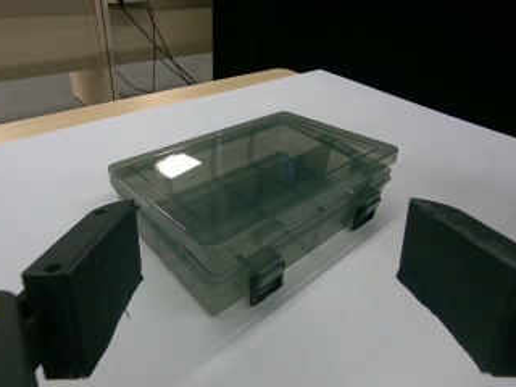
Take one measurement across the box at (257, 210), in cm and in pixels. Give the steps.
Actual size ≈ 20.3 cm
Edges: (149, 244), (389, 170)
Size in the image = √((389 − 149)² + (244 − 170)²) = 251 px
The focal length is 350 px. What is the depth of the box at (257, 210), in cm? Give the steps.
Distance from the camera = focal length × actual size / size in the image = 350 × 20.3 / 251 = 28.3 cm
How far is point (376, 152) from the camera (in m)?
0.297
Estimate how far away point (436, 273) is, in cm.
8.8
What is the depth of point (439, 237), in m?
0.087
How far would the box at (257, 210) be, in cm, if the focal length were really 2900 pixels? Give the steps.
Distance from the camera = focal length × actual size / size in the image = 2900 × 20.3 / 251 = 234.5 cm
